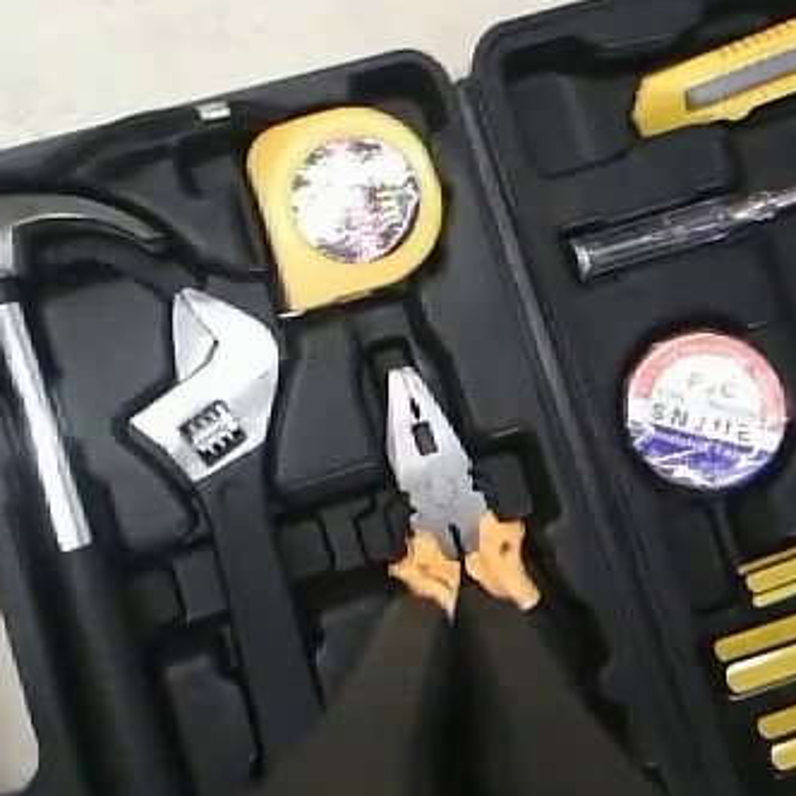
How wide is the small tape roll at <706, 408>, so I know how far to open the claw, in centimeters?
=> 5.1 cm.
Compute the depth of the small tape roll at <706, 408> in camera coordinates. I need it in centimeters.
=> 37.3 cm.
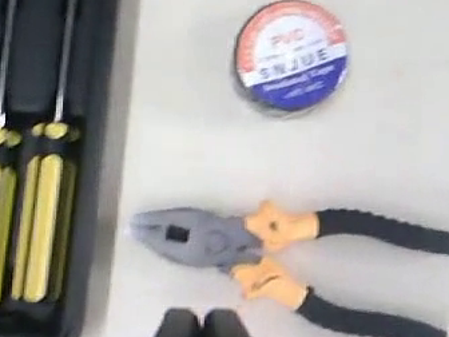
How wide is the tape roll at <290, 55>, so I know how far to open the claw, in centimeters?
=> 5.2 cm.
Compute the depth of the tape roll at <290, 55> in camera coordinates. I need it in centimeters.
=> 30.4 cm.
